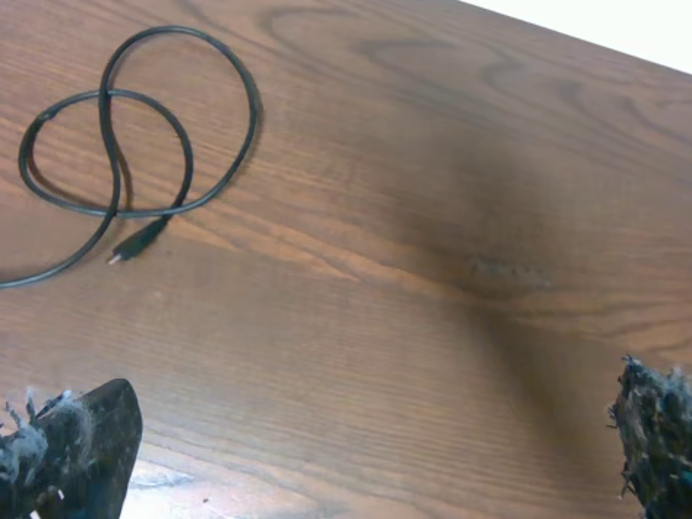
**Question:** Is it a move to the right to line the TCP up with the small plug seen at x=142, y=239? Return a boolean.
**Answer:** False

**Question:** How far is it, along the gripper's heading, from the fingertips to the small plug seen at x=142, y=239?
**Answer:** 29.7 centimetres

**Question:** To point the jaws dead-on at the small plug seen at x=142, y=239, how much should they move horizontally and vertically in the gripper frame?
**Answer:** Left by 19.0 centimetres and down by 8.4 centimetres

